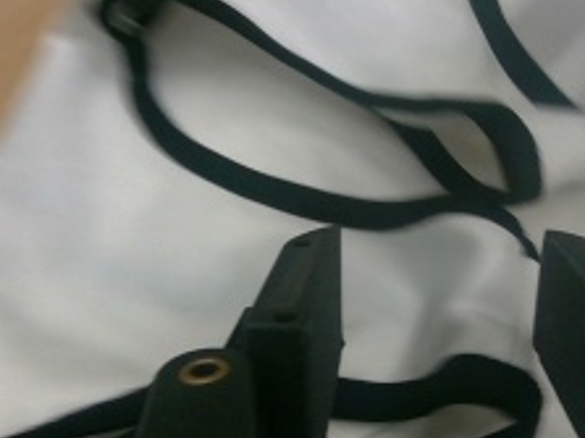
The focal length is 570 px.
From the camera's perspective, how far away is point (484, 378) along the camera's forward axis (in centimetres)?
10.7

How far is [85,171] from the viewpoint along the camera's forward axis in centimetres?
18.3

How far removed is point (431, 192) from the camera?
0.512 ft

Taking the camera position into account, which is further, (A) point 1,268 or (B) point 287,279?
(A) point 1,268

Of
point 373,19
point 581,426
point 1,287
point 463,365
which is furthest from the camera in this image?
point 373,19

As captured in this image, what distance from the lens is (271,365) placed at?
0.07 m

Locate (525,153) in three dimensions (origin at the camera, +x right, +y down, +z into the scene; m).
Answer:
(0.066, -0.019, 0.153)

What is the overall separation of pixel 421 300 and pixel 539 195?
0.158 ft

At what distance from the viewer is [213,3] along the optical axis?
202 millimetres

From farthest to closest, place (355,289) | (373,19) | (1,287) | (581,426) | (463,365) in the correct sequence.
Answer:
(373,19) > (1,287) > (355,289) > (463,365) > (581,426)

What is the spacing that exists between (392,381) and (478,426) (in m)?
0.02

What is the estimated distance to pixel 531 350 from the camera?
0.11m

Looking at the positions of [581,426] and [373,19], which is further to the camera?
[373,19]

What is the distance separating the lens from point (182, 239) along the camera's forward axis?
16.3 cm

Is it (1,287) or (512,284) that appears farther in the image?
(1,287)

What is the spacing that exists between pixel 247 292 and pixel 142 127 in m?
0.07

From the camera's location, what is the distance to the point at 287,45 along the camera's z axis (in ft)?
0.66

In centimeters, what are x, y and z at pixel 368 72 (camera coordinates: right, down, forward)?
(2.5, -4.8, 18.7)

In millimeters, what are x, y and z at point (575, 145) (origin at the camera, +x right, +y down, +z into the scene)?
(81, -21, 152)

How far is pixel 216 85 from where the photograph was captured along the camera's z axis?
0.20 metres

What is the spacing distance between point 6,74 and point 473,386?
192 mm

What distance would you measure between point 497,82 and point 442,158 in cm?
3.6

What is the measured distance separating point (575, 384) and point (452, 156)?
0.09 meters
